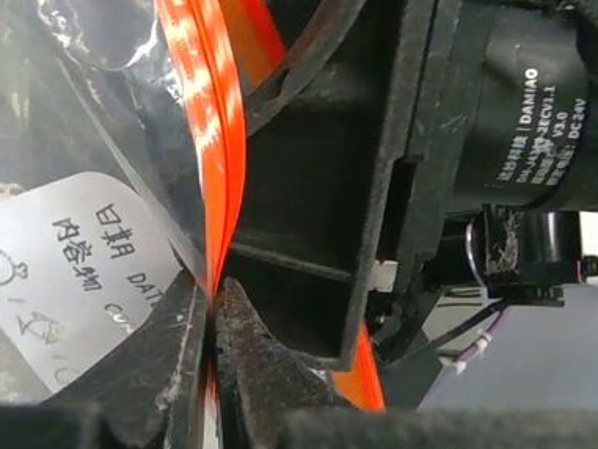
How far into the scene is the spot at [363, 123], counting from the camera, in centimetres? approx. 14.5 cm
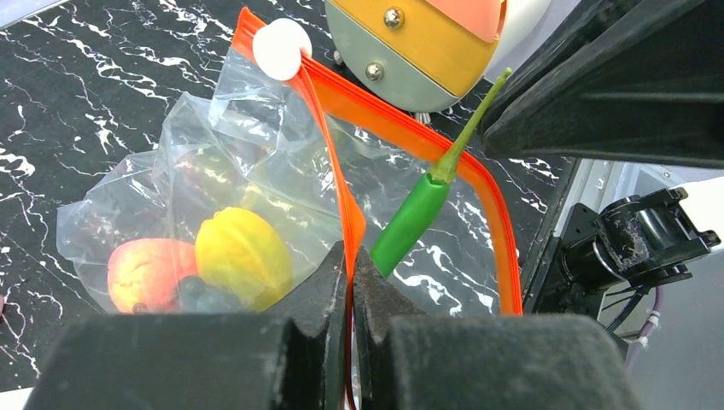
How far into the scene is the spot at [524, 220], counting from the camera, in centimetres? approx. 48.4 cm
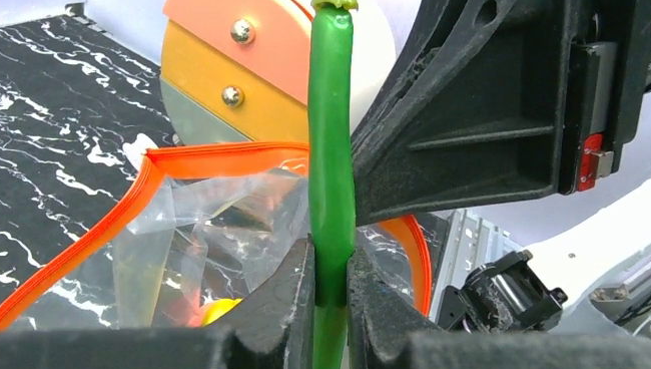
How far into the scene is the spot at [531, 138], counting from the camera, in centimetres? approx. 14.7 cm
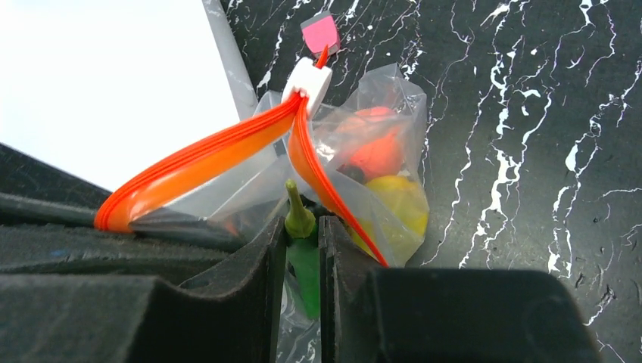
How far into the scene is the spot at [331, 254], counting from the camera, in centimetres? approx. 10.0 cm
